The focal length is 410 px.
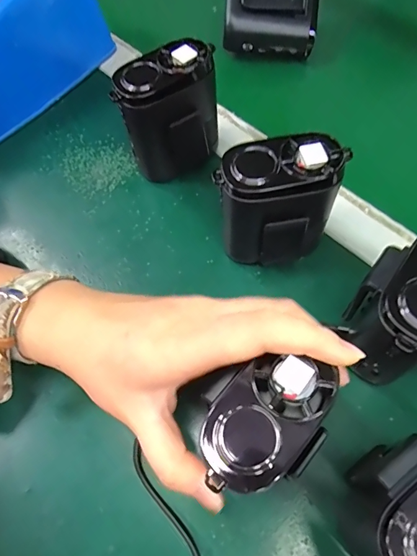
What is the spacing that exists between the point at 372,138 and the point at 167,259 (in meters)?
1.131

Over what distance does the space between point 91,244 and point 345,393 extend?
0.659 feet

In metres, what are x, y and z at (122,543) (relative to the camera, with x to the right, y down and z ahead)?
(-0.045, 0.141, 0.215)

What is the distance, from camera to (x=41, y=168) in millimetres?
334

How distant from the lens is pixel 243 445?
15.8 cm

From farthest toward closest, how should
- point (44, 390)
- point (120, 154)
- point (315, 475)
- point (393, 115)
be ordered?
point (393, 115) → point (120, 154) → point (44, 390) → point (315, 475)

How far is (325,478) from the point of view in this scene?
0.224 meters

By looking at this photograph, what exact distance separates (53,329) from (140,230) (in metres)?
0.117

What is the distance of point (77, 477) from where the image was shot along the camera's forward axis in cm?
23.4

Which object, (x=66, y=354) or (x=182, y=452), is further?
(x=66, y=354)

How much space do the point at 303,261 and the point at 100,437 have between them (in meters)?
0.173

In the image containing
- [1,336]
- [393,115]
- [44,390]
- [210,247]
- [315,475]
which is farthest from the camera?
[393,115]

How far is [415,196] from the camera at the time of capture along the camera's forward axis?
3.930ft

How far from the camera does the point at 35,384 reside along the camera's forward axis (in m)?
0.253

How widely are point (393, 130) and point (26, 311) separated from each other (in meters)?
1.259

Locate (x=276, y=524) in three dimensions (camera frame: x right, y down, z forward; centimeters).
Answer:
(3.6, 13.0, 21.5)

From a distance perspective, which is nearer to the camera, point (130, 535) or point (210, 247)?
point (130, 535)

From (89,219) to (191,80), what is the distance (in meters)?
0.125

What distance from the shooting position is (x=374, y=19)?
1047mm

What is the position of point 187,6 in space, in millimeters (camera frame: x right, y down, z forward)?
(-58, -735, 1101)

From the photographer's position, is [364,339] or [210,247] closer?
[364,339]

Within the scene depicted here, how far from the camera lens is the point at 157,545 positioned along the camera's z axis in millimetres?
214

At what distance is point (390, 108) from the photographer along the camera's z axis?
116.0 cm
